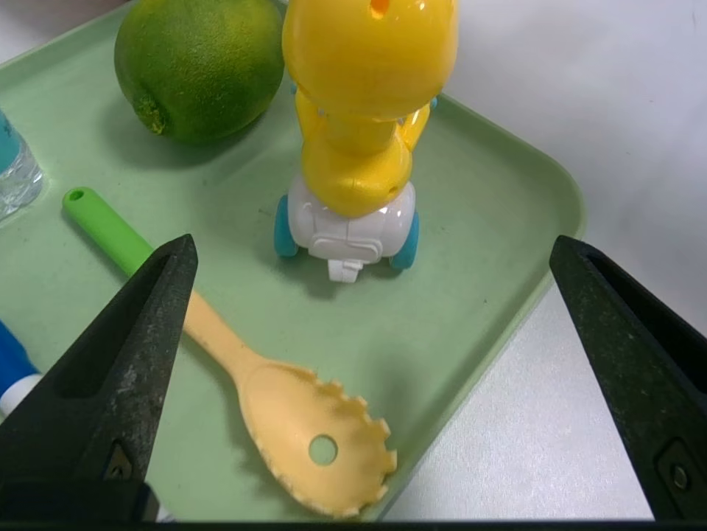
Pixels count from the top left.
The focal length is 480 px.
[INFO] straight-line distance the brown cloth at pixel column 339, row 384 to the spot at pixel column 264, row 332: Not in the image
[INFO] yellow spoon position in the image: column 277, row 405
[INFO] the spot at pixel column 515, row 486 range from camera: 171 millimeters
